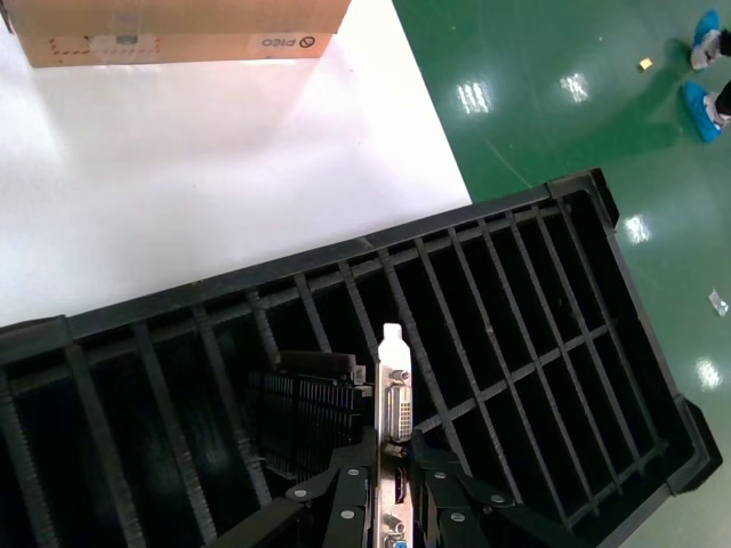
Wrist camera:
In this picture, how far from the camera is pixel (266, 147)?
Looks like 0.487 meters.
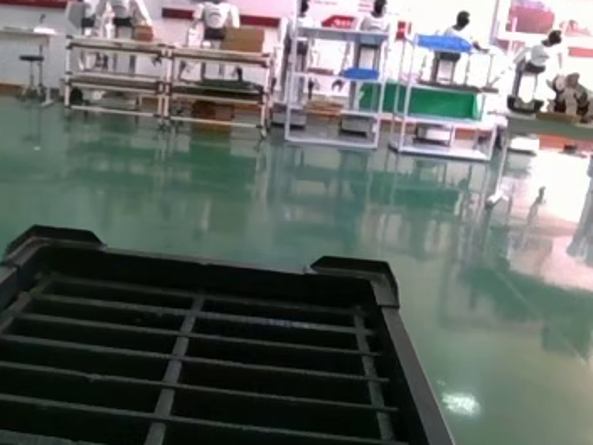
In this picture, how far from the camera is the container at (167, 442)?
Looks like 0.382 meters.
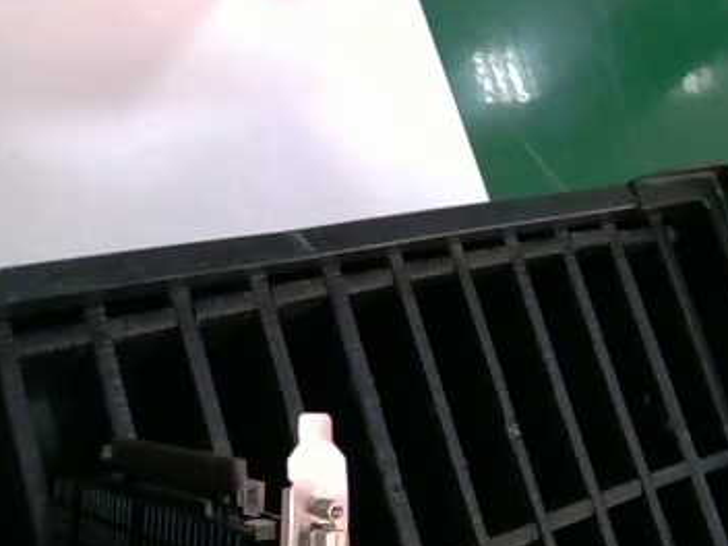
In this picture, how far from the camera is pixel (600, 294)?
Looks like 0.495 meters.
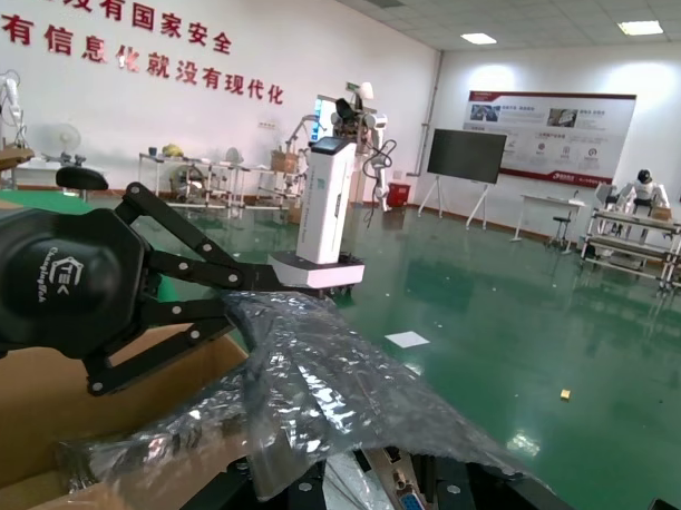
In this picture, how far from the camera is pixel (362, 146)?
Looks like 3.245 meters.
